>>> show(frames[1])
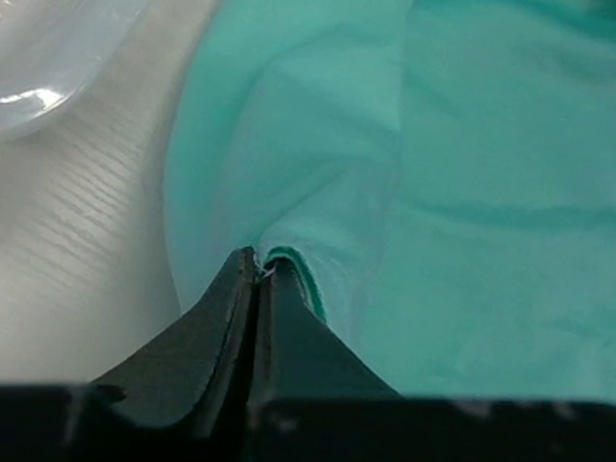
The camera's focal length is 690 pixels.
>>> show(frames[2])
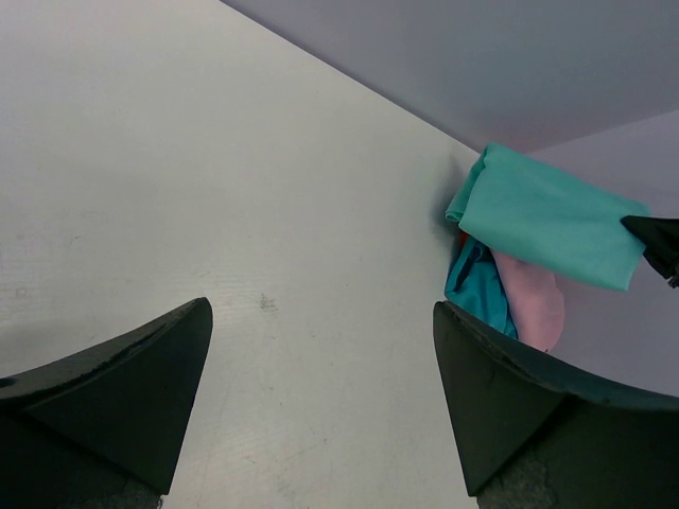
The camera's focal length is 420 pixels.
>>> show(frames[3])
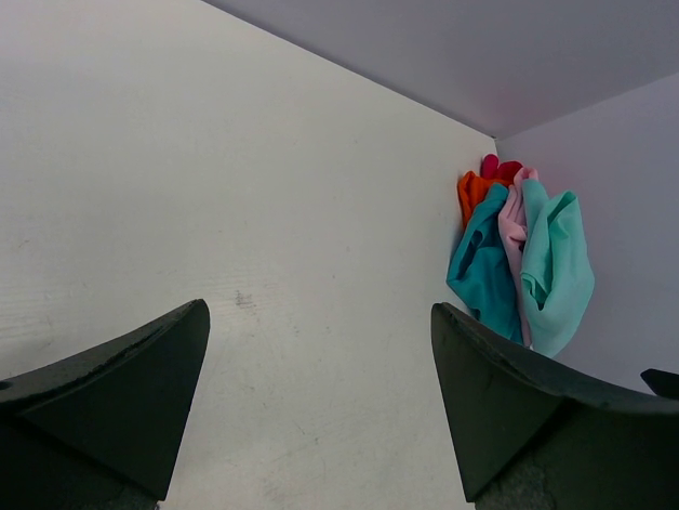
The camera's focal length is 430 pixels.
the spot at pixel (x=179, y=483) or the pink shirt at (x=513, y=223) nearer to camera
spot at pixel (x=179, y=483)
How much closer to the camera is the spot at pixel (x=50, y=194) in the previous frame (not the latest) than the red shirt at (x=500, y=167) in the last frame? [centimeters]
49.1
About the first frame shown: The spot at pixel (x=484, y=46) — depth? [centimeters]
33.6
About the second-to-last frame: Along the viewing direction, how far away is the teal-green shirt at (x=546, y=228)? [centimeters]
52.4
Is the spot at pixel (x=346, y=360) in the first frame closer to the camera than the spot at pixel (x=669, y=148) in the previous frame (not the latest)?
Yep.
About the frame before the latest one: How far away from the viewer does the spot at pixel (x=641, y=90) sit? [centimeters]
59.4
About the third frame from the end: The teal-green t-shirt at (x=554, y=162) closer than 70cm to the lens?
Yep.
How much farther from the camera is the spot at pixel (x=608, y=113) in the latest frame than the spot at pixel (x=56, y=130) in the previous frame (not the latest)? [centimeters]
49.6
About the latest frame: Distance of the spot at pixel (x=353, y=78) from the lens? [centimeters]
50.5
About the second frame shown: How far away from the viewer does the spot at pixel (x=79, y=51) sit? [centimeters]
25.6
